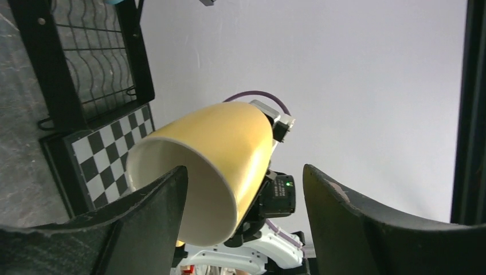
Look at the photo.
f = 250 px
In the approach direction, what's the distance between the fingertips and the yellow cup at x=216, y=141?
It's 1.1 cm.
